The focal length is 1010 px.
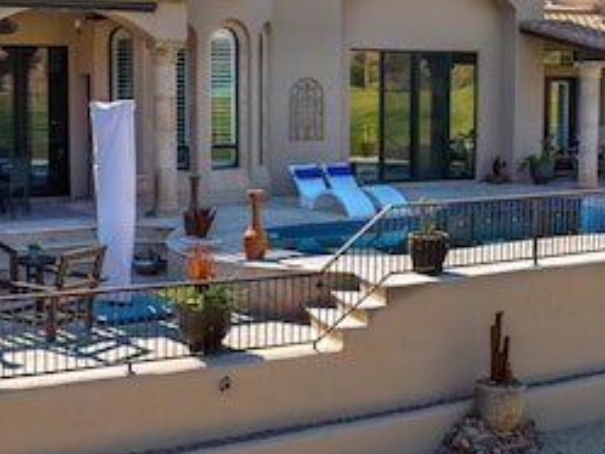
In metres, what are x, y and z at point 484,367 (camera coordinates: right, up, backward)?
(2.06, -1.58, -11.70)

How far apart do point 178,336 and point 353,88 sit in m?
9.96

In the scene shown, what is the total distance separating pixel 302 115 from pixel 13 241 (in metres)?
6.63

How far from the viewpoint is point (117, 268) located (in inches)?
499

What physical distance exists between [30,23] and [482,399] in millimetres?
10989

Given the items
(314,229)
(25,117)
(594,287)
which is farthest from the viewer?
(25,117)

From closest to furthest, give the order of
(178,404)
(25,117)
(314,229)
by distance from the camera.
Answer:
1. (178,404)
2. (314,229)
3. (25,117)

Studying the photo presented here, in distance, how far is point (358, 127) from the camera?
20159mm

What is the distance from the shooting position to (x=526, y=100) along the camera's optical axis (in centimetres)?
2158

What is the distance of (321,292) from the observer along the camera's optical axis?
11.7m

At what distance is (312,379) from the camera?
10.5 metres

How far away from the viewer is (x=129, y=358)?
391 inches

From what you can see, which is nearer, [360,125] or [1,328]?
[1,328]

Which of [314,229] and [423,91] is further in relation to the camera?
[423,91]

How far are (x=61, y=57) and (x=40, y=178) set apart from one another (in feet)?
7.50

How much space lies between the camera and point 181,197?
17402 millimetres

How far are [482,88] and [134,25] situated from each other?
8606 millimetres

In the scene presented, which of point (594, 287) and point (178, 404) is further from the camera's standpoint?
point (594, 287)

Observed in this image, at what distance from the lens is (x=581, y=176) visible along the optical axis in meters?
20.9

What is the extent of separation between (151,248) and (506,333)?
19.1ft

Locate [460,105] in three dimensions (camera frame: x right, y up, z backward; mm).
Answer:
(3332, 2578, -21362)

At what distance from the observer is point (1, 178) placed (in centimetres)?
1617

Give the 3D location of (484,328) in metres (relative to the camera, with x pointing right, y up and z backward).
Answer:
(2.06, -1.14, -11.64)
